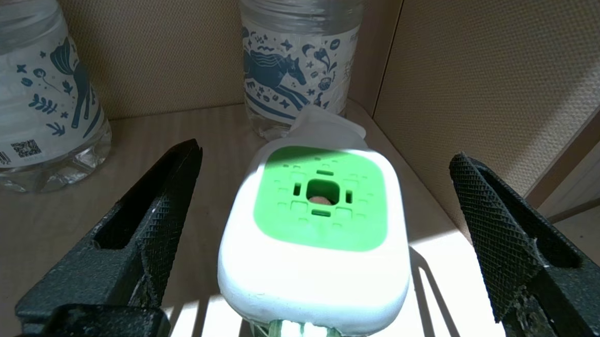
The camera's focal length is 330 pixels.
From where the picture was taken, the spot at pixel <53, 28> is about 152 millimetres away.
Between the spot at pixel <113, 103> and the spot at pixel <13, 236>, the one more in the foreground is the spot at pixel <13, 236>.
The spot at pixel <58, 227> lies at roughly 175 millimetres from the camera.
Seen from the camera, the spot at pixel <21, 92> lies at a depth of 150 millimetres.
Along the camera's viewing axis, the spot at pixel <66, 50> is 163 millimetres out.
